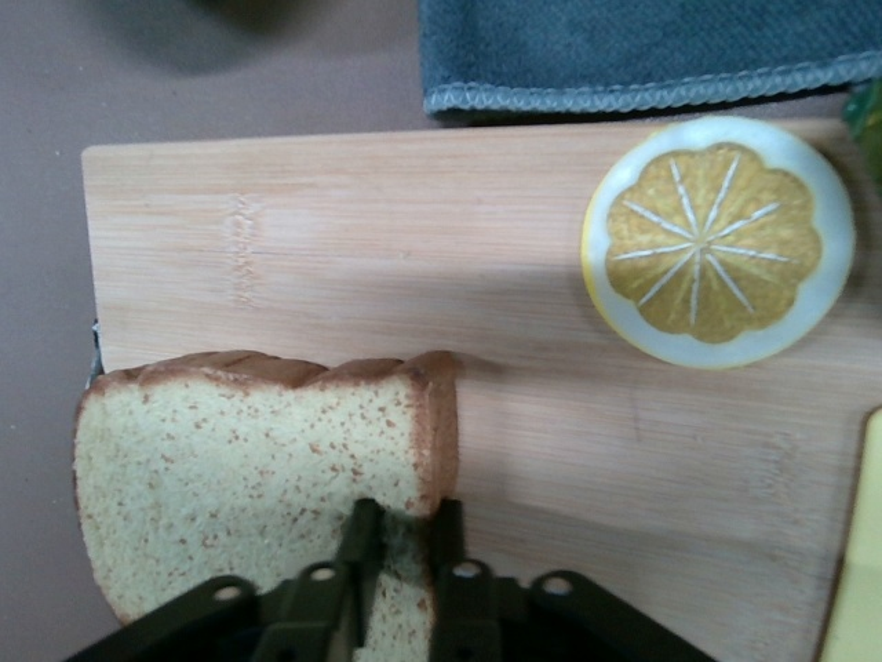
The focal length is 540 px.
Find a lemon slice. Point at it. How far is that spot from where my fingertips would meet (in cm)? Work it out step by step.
Where the fingertips would meet: pixel (409, 527), depth ~ 16.4 cm
Lemon slice: pixel (718, 237), depth ~ 12.4 cm
Ahead = object depth - fingertip depth = 12.4 - 16.4 = -4.0 cm
Right of the fingertips ~ 7.5 cm
Down from the fingertips ~ -8.2 cm
Distance = sqrt(ahead**2 + right**2 + down**2) = sqrt((-4.0)**2 + 7.5**2 + (-8.2)**2) = 11.8 cm
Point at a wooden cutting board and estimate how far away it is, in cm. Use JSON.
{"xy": [691, 488], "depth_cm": 13.9}
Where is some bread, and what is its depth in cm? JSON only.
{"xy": [222, 462], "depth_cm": 16.5}
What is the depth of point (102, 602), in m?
0.241
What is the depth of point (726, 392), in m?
0.133
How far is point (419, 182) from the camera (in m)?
0.150
